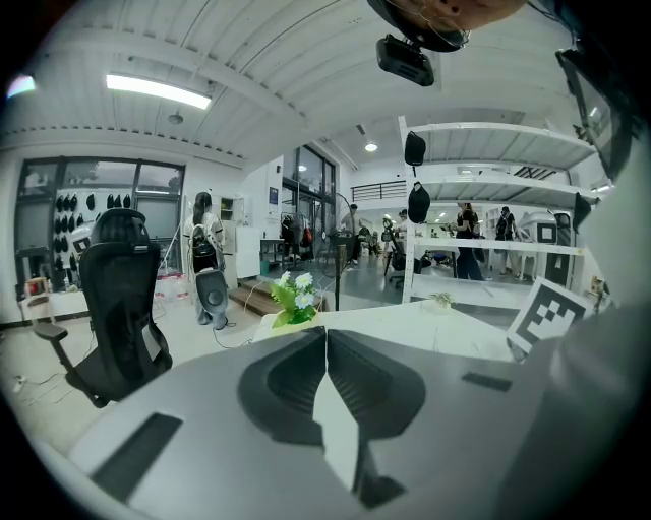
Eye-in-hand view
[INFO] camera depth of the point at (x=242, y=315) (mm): 1970
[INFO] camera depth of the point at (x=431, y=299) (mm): 473
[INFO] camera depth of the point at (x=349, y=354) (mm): 84
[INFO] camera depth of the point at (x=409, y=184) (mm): 902
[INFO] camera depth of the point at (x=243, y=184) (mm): 3033
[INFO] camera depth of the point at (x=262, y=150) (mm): 2512
